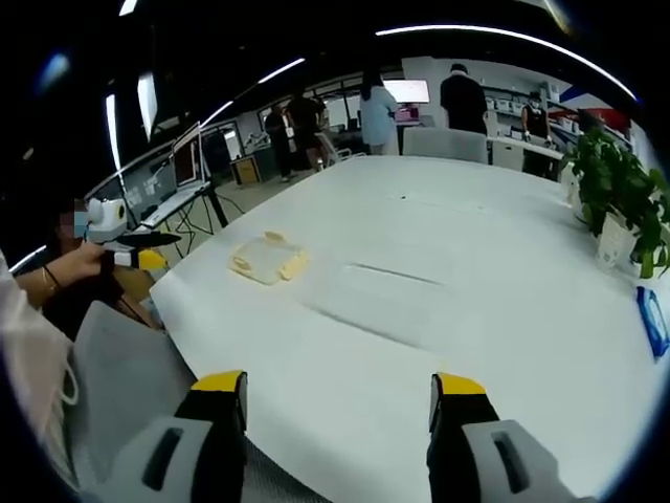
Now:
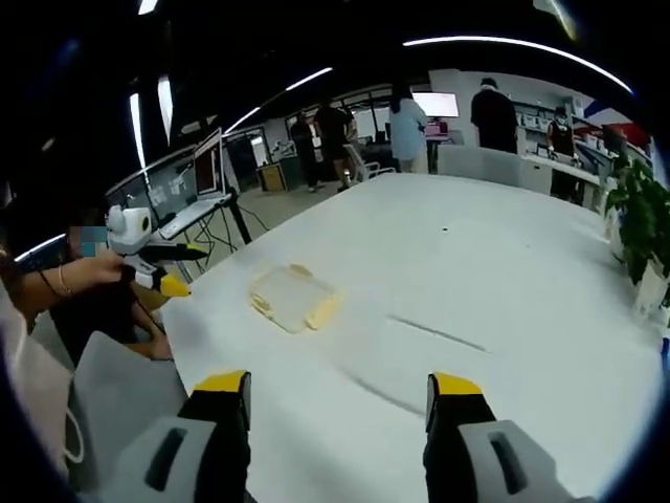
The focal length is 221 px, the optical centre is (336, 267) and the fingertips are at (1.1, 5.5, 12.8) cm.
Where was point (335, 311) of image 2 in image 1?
[306, 265]
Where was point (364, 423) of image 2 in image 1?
[333, 346]
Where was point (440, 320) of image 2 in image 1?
[401, 265]
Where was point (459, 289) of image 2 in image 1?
[419, 242]
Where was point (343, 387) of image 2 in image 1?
[313, 319]
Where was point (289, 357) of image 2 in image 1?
[266, 303]
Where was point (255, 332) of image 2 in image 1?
[236, 289]
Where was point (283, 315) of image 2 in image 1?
[260, 272]
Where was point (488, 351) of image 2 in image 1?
[445, 286]
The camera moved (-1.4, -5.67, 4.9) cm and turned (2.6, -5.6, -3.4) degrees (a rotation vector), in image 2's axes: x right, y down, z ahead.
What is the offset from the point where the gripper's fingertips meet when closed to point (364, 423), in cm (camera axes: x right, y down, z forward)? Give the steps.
Same point in image 1: (333, 346)
Lens distortion: too large to triangulate
Estimated depth ≈ 18.4 cm
Right of the camera ≈ 2.9 cm
Down from the camera ≈ 16.0 cm
From the fingertips = (right, down, depth) − fingertips = (2.9, 16.0, 18.4) − (1.1, 5.5, 12.8) = (1.8, 10.5, 5.6) cm
Would the fingertips close on that exact spot? no
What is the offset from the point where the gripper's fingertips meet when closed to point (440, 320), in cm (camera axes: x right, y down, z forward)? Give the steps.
Same point in image 1: (401, 265)
Lens distortion: too large to triangulate
Estimated depth ≈ 27.4 cm
Right of the camera ≈ 14.2 cm
Down from the camera ≈ 7.3 cm
From the fingertips = (right, down, depth) − fingertips = (14.2, 7.3, 27.4) − (1.1, 5.5, 12.8) = (13.1, 1.8, 14.6) cm
Would the fingertips close on that exact spot? no
